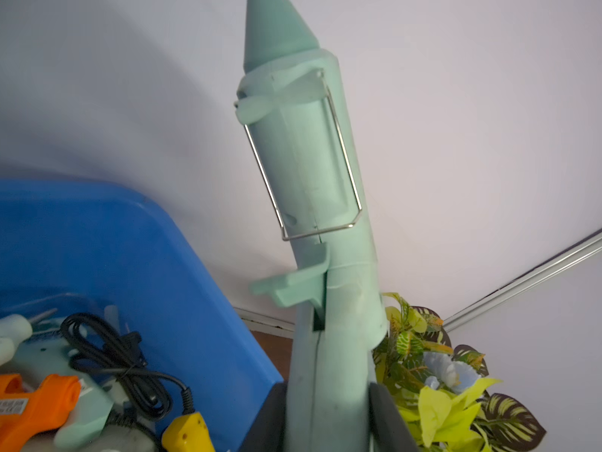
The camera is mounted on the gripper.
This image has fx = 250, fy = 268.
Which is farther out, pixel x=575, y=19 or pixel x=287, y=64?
pixel x=575, y=19
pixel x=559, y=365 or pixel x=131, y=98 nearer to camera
pixel x=131, y=98
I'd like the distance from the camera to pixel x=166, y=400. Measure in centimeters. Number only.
22.1
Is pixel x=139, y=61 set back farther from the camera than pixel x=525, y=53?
No
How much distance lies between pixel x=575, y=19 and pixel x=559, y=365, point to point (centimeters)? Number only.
68.9
